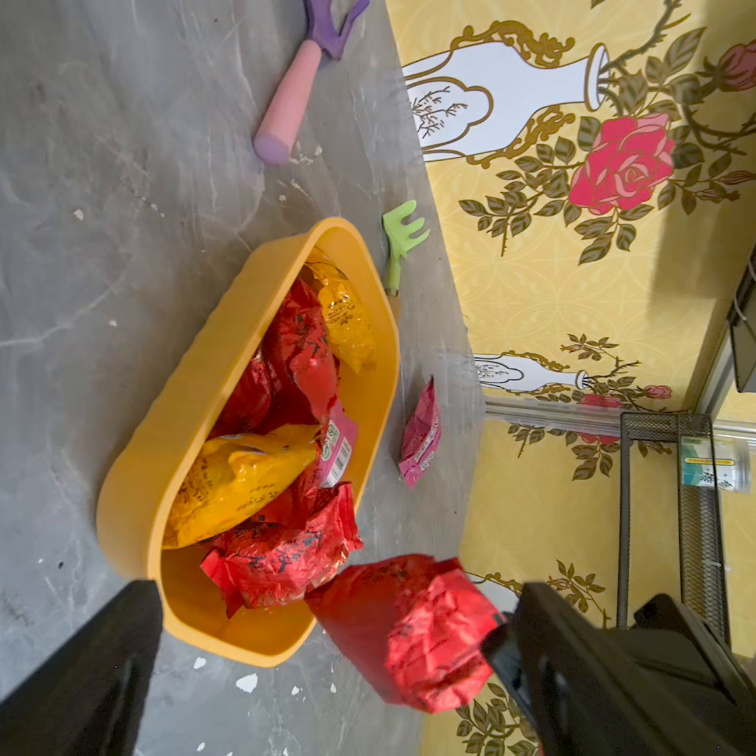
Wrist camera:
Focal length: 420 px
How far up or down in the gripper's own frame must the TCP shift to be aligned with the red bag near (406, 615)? down: 6.2 cm
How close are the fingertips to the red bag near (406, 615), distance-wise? ~7.9 cm
